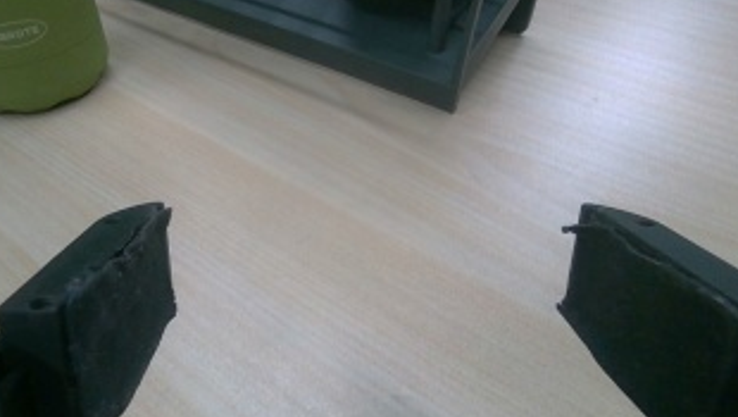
Quick one: depth of the spot at pixel column 103, row 315?
Answer: 69 millimetres
Quick one: depth of the spot at pixel column 348, row 122?
Answer: 226 millimetres
Quick one: depth of the spot at pixel column 72, row 32?
Answer: 207 millimetres
Quick one: depth of the spot at pixel column 227, row 315?
Answer: 154 millimetres
Quick one: depth of the spot at pixel column 79, row 341?
Answer: 63 millimetres
